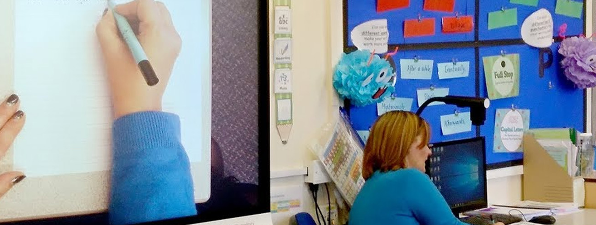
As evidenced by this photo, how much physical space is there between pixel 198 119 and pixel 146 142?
210 mm

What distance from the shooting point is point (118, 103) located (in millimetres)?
2832

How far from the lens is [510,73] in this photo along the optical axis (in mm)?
4204

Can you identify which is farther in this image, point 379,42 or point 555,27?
point 555,27

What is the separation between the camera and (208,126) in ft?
10.0

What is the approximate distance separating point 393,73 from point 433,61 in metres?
0.32

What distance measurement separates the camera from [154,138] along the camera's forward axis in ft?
9.57

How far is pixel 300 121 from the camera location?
134 inches

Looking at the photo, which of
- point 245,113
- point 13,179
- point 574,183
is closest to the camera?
point 13,179

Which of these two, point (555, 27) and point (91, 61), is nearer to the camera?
point (91, 61)

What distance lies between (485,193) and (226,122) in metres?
1.31

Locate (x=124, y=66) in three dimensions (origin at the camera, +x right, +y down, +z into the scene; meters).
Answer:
(-0.53, -0.14, 2.85)

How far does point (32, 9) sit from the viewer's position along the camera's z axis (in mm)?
2628

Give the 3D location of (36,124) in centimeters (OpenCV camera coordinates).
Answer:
(-75, 3, 266)

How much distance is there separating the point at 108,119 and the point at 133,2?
14.5 inches

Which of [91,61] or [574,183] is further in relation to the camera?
[574,183]

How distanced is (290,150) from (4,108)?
1.13 metres

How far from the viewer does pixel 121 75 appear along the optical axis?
9.34 feet

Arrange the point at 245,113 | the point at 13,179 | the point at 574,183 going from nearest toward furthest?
1. the point at 13,179
2. the point at 245,113
3. the point at 574,183

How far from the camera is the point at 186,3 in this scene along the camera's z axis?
117 inches

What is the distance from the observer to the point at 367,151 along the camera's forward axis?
3.15 m

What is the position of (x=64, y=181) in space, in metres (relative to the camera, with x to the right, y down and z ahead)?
(-0.68, 0.20, 2.72)

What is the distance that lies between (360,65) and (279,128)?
37 cm
